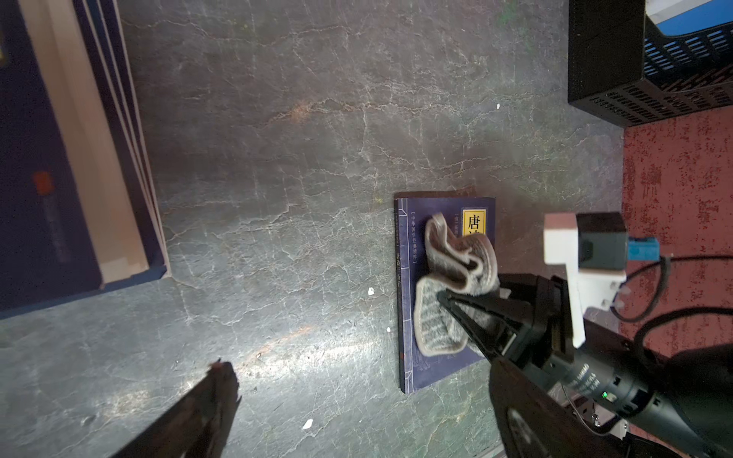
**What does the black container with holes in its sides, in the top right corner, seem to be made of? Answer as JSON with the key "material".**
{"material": "plastic"}

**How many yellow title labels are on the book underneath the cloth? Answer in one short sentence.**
There is one yellow title label on the book.

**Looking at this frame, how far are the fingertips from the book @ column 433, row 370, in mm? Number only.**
217

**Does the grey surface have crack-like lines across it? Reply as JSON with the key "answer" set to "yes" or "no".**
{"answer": "yes"}

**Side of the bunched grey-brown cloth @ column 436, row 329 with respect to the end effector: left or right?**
right

